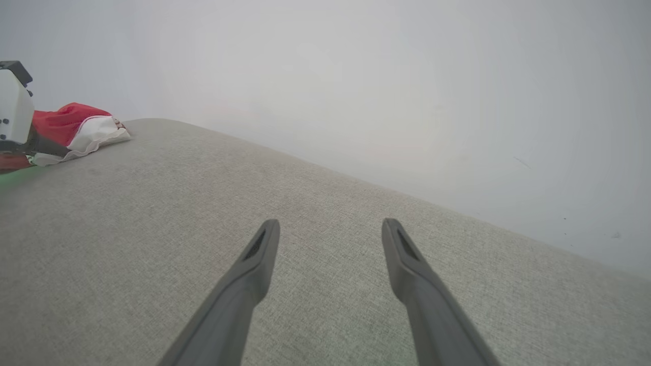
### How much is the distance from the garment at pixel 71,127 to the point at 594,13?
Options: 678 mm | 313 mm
678 mm

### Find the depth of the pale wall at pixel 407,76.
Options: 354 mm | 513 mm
354 mm

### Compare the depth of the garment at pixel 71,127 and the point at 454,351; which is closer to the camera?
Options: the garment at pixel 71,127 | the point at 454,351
the point at 454,351

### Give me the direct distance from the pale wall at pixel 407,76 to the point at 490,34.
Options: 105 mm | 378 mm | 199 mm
105 mm

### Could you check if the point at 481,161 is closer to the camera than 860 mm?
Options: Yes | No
Yes

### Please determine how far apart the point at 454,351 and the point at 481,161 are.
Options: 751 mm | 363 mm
363 mm

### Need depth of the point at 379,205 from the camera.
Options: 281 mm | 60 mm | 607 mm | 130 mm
281 mm

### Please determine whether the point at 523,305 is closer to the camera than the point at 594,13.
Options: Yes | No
Yes

